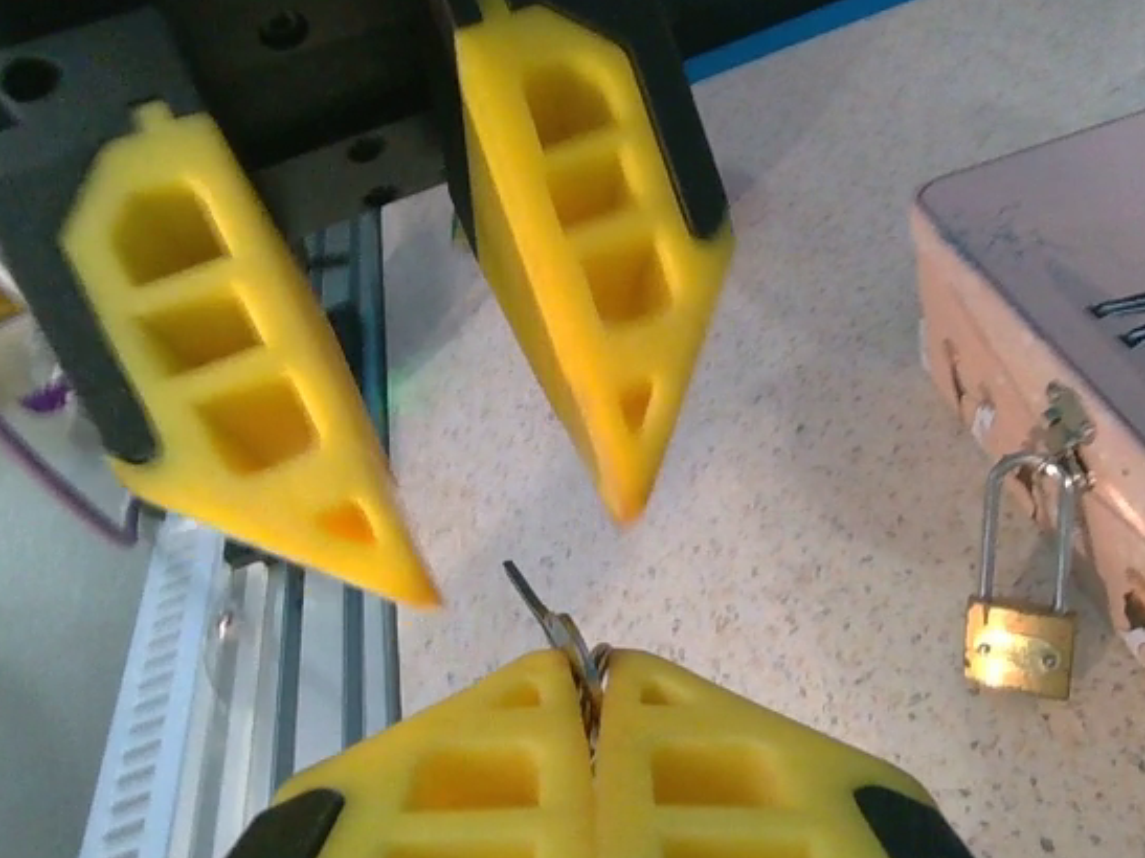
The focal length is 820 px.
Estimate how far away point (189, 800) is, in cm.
31.3
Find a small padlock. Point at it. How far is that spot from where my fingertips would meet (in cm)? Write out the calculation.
Where the fingertips would meet: at (595, 699), depth ≈ 9.3 cm
Small padlock: at (1020, 643), depth ≈ 24.7 cm
Forward = object depth - fingertip depth = 24.7 - 9.3 = 15.4 cm
Right of the fingertips ≈ 13.1 cm
Down from the fingertips ≈ 4.1 cm
Total distance = sqrt(forward^2 + right^2 + down^2) = sqrt(15.4^2 + 13.1^2 + 4.1^2) = 20.6 cm
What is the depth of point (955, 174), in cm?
31.3
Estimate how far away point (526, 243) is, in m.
0.098
